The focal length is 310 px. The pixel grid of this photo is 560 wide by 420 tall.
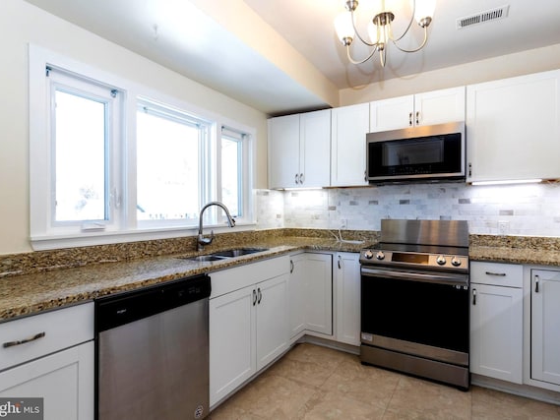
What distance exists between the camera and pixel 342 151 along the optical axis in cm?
289

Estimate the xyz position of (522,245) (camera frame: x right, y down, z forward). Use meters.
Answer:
(1.93, 0.28, 2.36)

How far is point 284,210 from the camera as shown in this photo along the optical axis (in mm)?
3537

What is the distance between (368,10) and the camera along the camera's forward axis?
76.5 inches

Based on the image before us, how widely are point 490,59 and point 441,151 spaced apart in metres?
1.00

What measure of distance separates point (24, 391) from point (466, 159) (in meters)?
2.81

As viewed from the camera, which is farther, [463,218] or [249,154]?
[249,154]

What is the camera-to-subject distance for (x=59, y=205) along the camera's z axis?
173cm

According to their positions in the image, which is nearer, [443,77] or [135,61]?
[135,61]

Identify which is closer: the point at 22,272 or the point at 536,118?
the point at 22,272

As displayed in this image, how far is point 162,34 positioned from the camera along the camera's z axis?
178cm

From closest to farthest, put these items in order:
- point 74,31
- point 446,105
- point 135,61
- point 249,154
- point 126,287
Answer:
point 126,287 < point 74,31 < point 135,61 < point 446,105 < point 249,154

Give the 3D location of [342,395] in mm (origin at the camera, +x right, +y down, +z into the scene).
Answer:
(416, 1222, 1994)

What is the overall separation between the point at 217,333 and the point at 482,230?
7.46ft

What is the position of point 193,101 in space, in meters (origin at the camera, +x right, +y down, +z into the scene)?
(-0.68, -0.85, 2.43)

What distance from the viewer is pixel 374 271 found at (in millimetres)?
2291

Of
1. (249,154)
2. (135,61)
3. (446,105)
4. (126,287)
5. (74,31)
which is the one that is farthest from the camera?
(249,154)

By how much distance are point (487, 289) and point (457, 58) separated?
1.90 metres

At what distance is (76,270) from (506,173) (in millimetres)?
2880

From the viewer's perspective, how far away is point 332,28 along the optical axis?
2.14 m

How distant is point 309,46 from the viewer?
2.40 metres

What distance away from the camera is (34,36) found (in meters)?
1.57

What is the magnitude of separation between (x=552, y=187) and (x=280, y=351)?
246 cm
